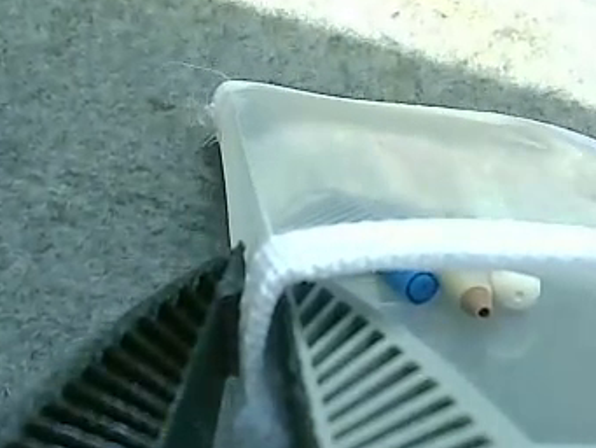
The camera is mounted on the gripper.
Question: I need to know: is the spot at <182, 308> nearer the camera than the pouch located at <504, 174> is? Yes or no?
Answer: Yes

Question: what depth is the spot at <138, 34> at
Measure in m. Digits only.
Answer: 0.325

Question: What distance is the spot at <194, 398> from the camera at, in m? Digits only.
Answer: 0.107

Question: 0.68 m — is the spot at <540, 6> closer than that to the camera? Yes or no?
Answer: Yes

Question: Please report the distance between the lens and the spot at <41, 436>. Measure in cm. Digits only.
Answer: 9.3

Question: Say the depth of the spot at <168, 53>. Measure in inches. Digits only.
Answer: 12.8

